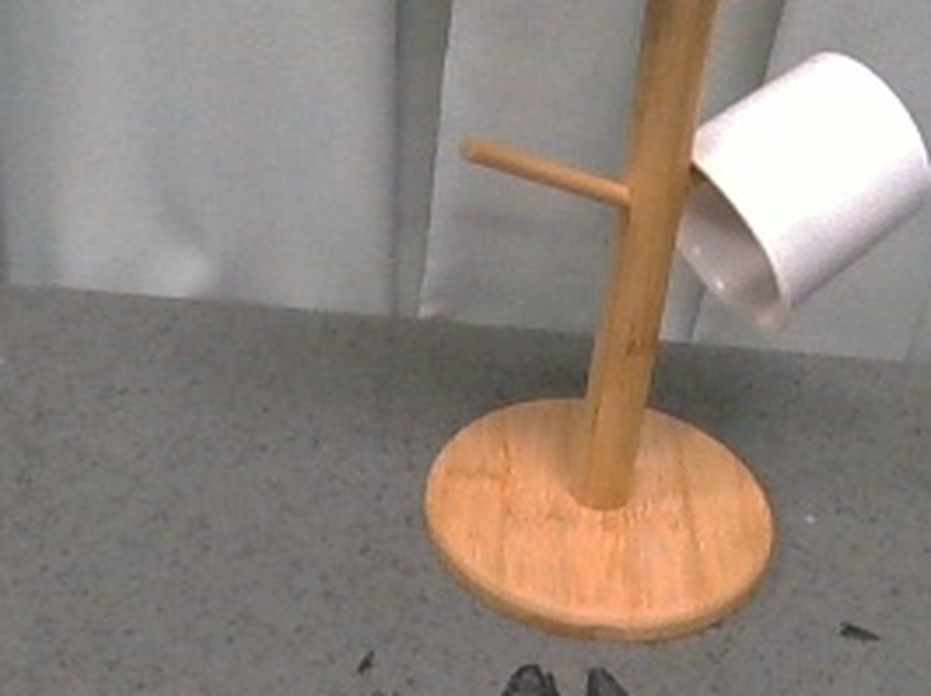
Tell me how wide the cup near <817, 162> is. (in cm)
6.1cm

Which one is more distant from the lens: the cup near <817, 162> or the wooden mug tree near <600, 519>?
the wooden mug tree

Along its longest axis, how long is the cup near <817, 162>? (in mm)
89mm

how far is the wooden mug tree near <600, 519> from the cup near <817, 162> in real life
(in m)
0.151m

